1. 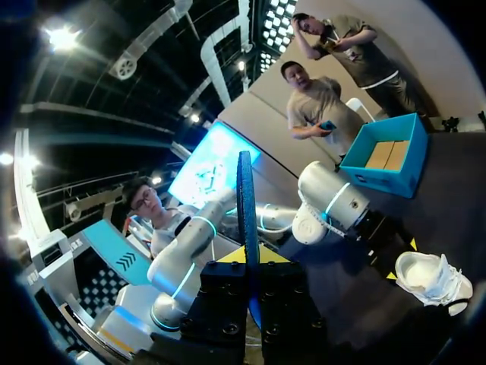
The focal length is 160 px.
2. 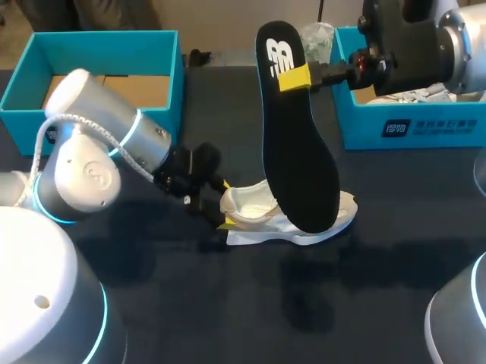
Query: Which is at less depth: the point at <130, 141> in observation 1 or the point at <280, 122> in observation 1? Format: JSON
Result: {"estimate": "point at <280, 122> in observation 1"}
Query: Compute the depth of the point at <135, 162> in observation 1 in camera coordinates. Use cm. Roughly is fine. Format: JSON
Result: {"estimate_cm": 484}
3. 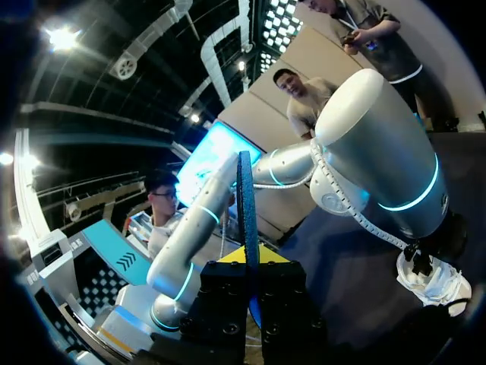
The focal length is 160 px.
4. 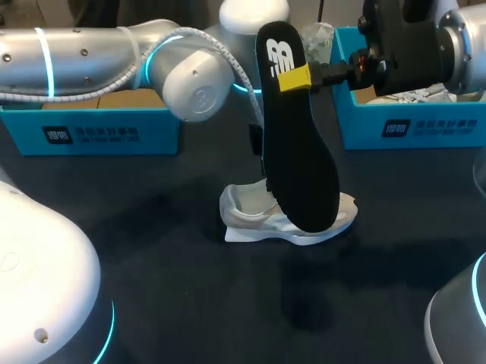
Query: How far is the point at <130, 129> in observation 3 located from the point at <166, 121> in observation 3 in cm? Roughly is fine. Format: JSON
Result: {"estimate_cm": 155}
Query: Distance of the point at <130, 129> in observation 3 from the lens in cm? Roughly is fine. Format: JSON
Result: {"estimate_cm": 374}
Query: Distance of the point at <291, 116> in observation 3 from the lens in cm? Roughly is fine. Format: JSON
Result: {"estimate_cm": 118}
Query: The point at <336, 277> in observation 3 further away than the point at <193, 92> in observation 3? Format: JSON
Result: {"estimate": false}
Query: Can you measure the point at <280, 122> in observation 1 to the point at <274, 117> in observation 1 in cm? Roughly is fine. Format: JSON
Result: {"estimate_cm": 11}
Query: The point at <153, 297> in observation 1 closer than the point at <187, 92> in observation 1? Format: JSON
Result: {"estimate": true}
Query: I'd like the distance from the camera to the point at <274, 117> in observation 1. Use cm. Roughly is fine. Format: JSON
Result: {"estimate_cm": 205}
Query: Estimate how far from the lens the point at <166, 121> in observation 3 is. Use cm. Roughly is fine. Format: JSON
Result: {"estimate_cm": 499}
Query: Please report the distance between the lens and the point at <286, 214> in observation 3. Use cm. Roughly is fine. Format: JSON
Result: {"estimate_cm": 221}
